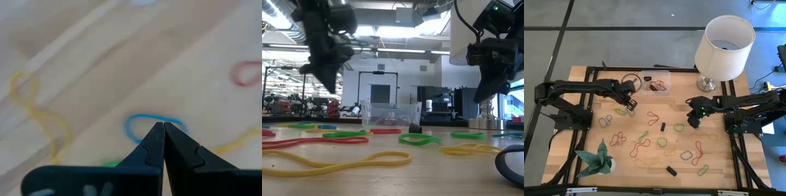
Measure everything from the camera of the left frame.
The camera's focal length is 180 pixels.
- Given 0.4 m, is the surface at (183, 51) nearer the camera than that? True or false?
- true
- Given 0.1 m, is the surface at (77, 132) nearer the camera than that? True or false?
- false
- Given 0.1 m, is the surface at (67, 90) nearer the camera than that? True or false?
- false
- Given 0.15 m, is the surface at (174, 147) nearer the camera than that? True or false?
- true
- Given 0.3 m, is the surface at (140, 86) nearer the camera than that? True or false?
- true
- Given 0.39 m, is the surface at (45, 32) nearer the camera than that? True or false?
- true
